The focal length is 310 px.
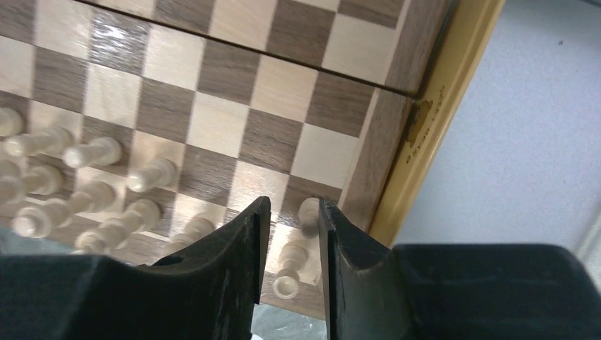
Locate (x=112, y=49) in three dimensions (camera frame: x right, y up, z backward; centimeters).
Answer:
(-10.5, 6.4, -16.4)

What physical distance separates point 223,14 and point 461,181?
0.167m

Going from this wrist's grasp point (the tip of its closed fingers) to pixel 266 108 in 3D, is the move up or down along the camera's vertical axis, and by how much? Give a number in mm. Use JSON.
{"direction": "up", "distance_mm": 51}

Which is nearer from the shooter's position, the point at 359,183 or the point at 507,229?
the point at 359,183

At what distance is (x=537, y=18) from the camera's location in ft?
0.549

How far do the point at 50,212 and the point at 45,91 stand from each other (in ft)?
0.246

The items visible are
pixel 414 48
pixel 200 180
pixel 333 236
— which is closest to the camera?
pixel 333 236

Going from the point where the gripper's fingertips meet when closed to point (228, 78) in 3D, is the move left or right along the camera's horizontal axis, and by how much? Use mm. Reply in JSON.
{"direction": "left", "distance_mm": 36}

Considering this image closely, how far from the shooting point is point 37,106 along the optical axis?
17.4 centimetres

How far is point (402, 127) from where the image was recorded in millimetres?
163

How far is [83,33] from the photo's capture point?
164 mm

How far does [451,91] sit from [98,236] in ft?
0.565

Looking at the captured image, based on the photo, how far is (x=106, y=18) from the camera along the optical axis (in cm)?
16.1

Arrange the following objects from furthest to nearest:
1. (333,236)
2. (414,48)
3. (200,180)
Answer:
(200,180) > (414,48) > (333,236)

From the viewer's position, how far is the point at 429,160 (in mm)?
135

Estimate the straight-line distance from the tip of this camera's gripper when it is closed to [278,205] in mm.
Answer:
30

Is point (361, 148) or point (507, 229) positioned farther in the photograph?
point (507, 229)

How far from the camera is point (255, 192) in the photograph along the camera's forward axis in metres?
0.176

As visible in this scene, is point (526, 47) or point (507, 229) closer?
point (526, 47)

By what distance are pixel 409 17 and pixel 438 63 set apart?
0.030 m

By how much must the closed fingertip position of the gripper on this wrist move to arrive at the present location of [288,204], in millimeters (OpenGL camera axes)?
(-5, -2, -27)

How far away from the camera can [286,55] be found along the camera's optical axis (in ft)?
0.524

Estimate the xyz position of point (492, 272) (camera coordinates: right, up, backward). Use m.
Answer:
(0.019, -0.011, -0.032)

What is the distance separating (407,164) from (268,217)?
0.076 meters

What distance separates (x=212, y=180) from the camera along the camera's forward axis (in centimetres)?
17.7

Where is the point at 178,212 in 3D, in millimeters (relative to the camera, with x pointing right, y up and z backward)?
(-76, -26, -182)

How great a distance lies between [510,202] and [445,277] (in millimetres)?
195
